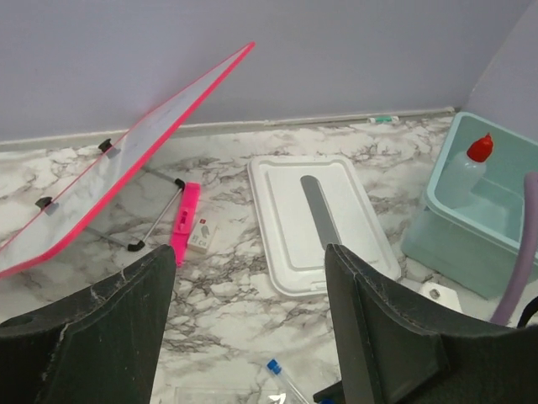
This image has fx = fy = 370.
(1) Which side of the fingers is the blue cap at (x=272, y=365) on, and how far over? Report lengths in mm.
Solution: Looks like 11 mm to the right.
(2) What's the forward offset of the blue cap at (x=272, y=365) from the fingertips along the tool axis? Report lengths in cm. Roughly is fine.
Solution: About 6 cm, forward only.
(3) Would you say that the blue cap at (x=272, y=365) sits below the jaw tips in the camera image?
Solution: Yes.
